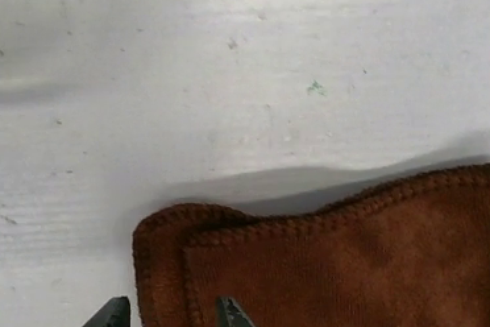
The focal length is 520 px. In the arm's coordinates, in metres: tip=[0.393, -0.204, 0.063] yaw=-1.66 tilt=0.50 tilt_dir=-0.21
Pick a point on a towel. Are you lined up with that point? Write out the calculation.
Towel: pixel (391, 296)
Where the gripper would land: (170, 248)
Offset right in the image ≈ 0.084 m
Offset up in the image ≈ -0.019 m
Image right, in the arm's axes = (cos(yaw), sin(yaw)) = (cos(-1.66), sin(-1.66)) = (-0.089, -0.996)
Image up, in the arm's axes = (-sin(yaw), cos(yaw)) = (0.996, -0.089)
Move = offset right × image right + offset up × image up = 0.084 × (-0.089, -0.996) + (-0.019) × (0.996, -0.089) = (-0.026, -0.082) m
Goal = tip + move = (0.393, -0.204) + (-0.026, -0.082) = (0.367, -0.286) m
Distance to move = √((-0.026)² + (-0.082)²) = 0.086 m
Lined up (within 0.02 m)? 0.086 ≥ 0.02, so no
